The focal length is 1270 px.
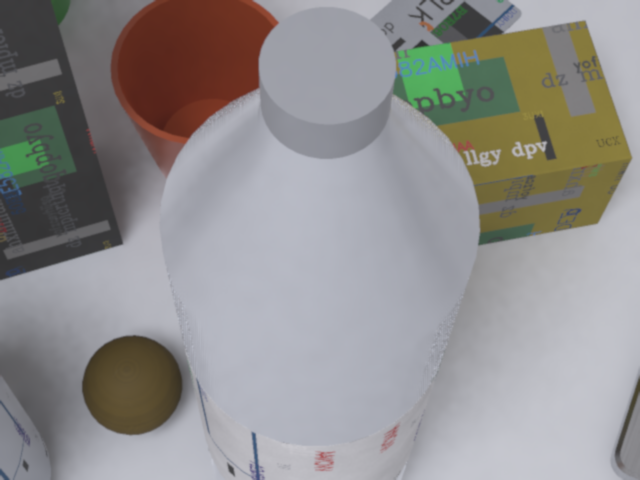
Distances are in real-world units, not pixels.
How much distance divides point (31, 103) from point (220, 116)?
150mm

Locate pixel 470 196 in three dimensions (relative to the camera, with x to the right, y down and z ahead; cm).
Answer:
(4.1, -1.2, 34.7)

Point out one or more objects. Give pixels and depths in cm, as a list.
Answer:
- bottle (317, 259): 30.9 cm
- ball (132, 385): 52.7 cm

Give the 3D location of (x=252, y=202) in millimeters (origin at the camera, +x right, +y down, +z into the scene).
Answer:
(-16, -9, 307)

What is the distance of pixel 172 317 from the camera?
0.584 meters

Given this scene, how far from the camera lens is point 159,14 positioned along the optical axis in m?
0.568

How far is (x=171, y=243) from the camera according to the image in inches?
13.37

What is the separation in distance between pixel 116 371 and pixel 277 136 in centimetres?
26.5

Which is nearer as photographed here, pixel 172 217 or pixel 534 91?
pixel 172 217

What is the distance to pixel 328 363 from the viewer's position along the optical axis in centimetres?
33.1

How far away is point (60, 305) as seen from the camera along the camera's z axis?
1.920 ft

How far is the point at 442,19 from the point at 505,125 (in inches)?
4.81

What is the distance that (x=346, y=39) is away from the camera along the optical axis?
0.281m

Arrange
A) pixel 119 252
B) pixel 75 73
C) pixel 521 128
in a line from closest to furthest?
pixel 521 128, pixel 119 252, pixel 75 73

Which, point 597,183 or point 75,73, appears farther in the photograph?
point 75,73

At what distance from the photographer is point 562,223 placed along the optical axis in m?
0.597

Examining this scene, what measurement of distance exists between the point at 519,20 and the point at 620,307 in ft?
0.531

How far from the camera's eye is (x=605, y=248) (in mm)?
603
